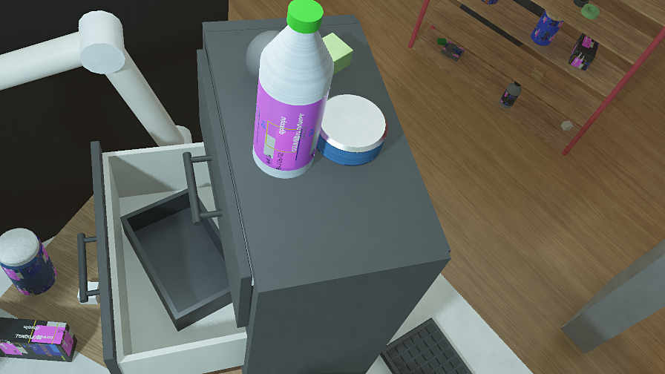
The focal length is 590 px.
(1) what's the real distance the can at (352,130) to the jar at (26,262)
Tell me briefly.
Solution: The distance is about 25.0 inches.
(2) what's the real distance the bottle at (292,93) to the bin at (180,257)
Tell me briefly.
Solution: The distance is about 19.4 inches.
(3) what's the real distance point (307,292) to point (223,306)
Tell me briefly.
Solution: The distance is about 13.4 inches.
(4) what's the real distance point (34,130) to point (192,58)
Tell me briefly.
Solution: The distance is about 15.9 inches.
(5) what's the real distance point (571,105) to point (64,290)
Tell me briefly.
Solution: The distance is about 78.9 inches.
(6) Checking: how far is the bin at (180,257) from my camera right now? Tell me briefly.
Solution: Roughly 36.8 inches.
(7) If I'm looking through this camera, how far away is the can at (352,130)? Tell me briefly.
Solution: It's 25.9 inches away.
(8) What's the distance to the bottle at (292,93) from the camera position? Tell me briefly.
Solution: I'd say 21.1 inches.
